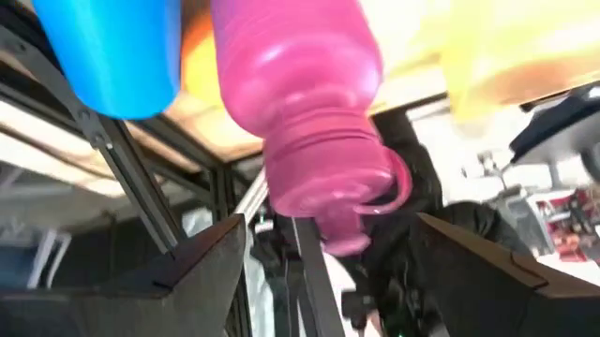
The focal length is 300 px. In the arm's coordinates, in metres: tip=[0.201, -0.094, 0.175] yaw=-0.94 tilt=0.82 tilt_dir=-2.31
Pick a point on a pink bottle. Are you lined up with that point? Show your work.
Pink bottle: at (300, 103)
Going straight down, the gripper lands at: (330, 224)
Offset right in the picture ≈ -0.002 m
Offset up in the picture ≈ 0.014 m
Picture right, in the arm's axes = (cos(yaw), sin(yaw)) = (cos(-0.94), sin(-0.94)) = (0.590, -0.808)
Picture up, in the arm's axes = (-sin(yaw), cos(yaw)) = (0.808, 0.590)
Move = offset right · picture right + offset up · picture up = -0.002 · (0.590, -0.808) + 0.014 · (0.808, 0.590) = (0.010, 0.010) m
Goal = tip + move = (0.201, -0.094) + (0.010, 0.010) = (0.211, -0.084) m
Distance to move = √(0.010² + 0.010²) = 0.014 m
Lined up (within 0.02 m)? 0.014 < 0.02, so yes
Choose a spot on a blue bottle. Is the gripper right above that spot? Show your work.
Blue bottle: at (117, 47)
Going straight down, the gripper lands at: (330, 224)
Offset right in the picture ≈ -0.089 m
Offset up in the picture ≈ -0.015 m (as if seen from straight overhead; perspective puts the point's pixel above the landing spot)
Picture right, in the arm's axes = (cos(yaw), sin(yaw)) = (cos(-0.94), sin(-0.94)) = (0.590, -0.808)
Picture up, in the arm's axes = (-sin(yaw), cos(yaw)) = (0.808, 0.590)
Move = offset right · picture right + offset up · picture up = -0.089 · (0.590, -0.808) + (-0.015) · (0.808, 0.590) = (-0.065, 0.063) m
Goal = tip + move = (0.201, -0.094) + (-0.065, 0.063) = (0.136, -0.031) m
Distance to move = √((-0.065)² + 0.063²) = 0.091 m
Lined up (within 0.02 m)? 0.091 ≥ 0.02, so no
